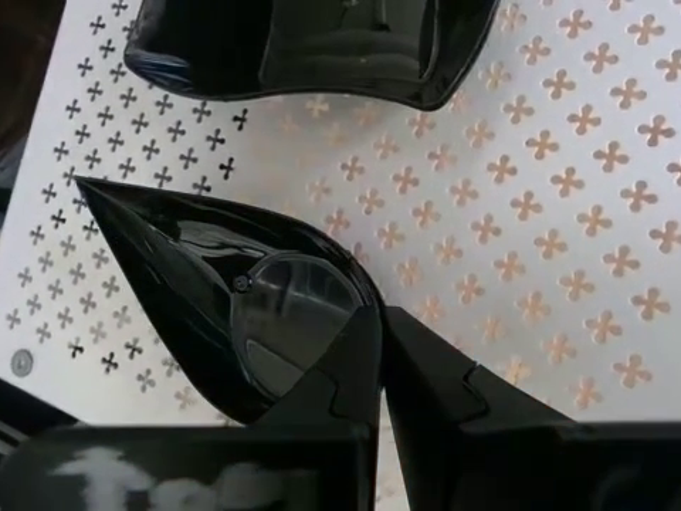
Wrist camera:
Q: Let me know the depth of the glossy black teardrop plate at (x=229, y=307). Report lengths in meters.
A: 0.119
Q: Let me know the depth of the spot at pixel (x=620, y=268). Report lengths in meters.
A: 0.106
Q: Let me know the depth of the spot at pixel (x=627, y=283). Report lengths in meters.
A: 0.105
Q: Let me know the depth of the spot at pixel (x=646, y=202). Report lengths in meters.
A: 0.106
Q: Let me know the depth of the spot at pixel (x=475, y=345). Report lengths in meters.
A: 0.116
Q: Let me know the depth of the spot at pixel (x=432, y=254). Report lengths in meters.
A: 0.122
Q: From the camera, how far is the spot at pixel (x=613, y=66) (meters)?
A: 0.110
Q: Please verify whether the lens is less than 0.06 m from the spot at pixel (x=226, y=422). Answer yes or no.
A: no
